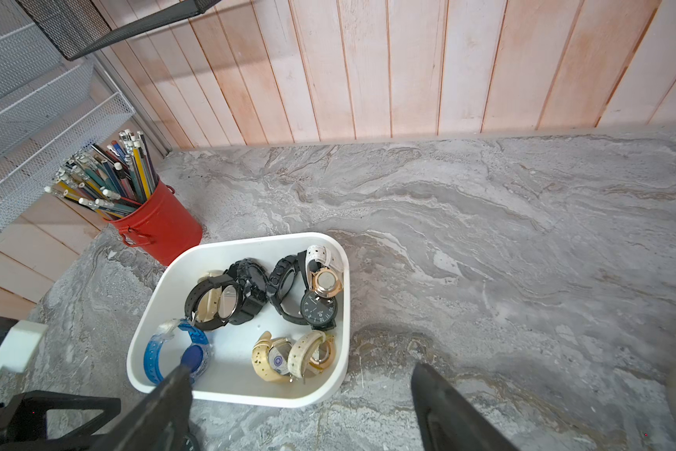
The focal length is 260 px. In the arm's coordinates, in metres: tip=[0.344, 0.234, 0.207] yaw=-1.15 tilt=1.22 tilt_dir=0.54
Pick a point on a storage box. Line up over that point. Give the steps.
Storage box: at (262, 398)
Spot straight below the gripper: (375, 444)
Error right in the image ~ -0.080 m
Error up in the image ~ 0.024 m
Image right, in the arm's axes = (cos(yaw), sin(yaw)) = (cos(-1.15), sin(-1.15)) = (0.408, -0.913)
Image up, in the arm's axes = (-sin(yaw), cos(yaw)) = (0.913, 0.408)
Move = error right * image right + error up * image up = -0.080 * (0.408, -0.913) + 0.024 * (0.913, 0.408) = (-0.011, 0.083) m
Target = tip + move = (0.344, 0.234) + (-0.011, 0.083) = (0.333, 0.317) m
Length of the move = sqrt((-0.011)**2 + 0.083**2) = 0.084 m
Lined up to begin with (within 0.02 m)? 0.084 >= 0.02, so no
